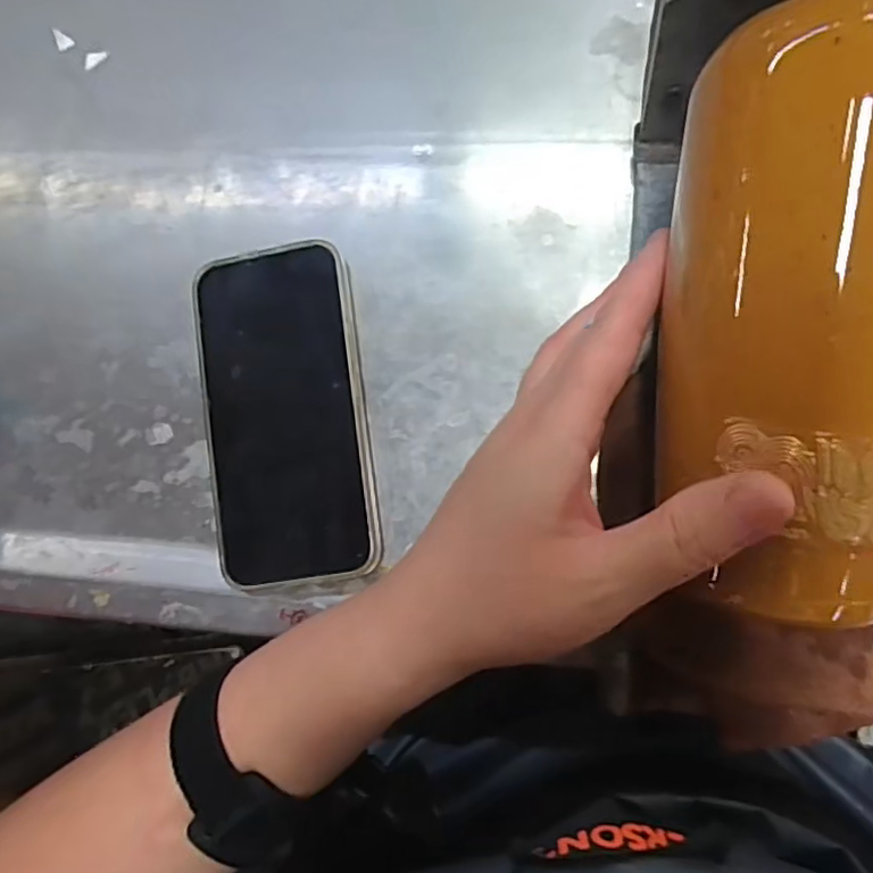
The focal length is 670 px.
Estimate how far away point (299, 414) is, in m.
0.307
